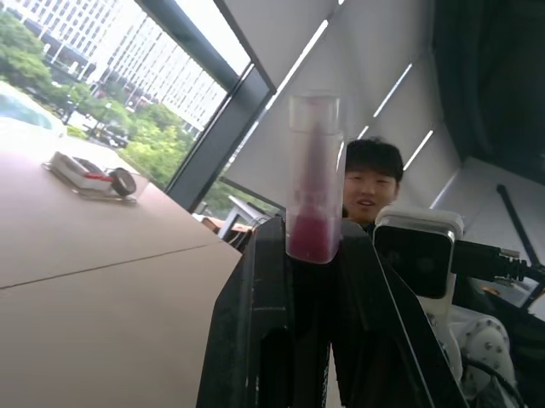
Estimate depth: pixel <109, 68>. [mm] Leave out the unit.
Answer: 1281
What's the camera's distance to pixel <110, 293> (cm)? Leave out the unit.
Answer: 33.1
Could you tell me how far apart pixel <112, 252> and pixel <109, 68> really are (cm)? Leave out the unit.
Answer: 113.9
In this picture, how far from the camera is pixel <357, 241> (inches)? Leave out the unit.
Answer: 2.9
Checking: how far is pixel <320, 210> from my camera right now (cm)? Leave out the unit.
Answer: 6.9
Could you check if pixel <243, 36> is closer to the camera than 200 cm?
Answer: Yes.
